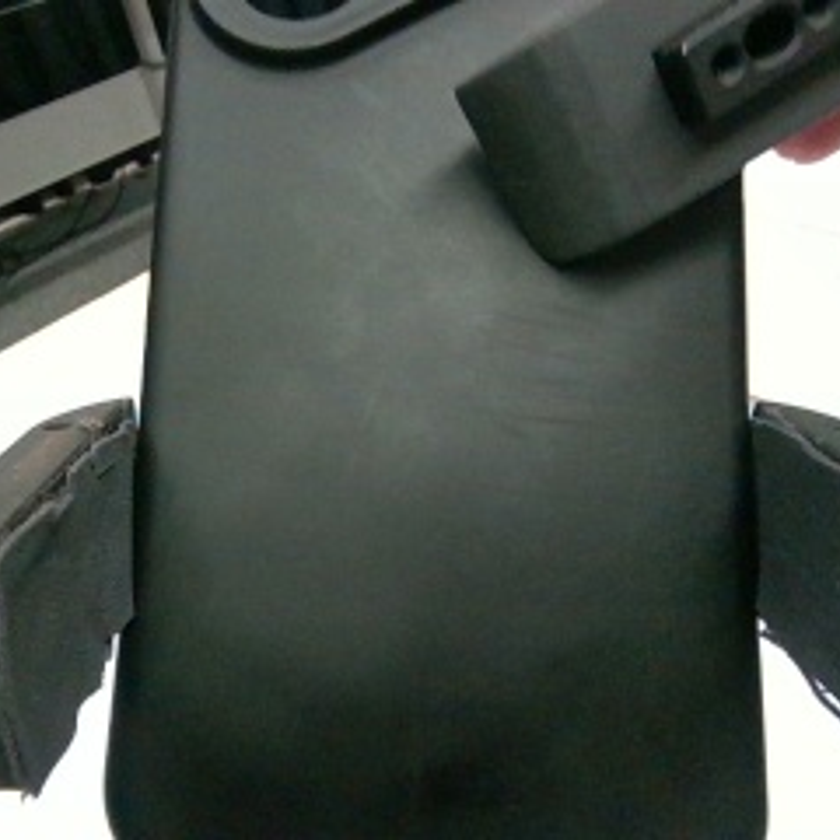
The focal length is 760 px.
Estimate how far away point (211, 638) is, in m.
0.088
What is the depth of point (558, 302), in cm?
8.9
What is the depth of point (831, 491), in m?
0.075
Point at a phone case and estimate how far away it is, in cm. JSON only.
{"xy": [432, 488], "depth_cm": 8.7}
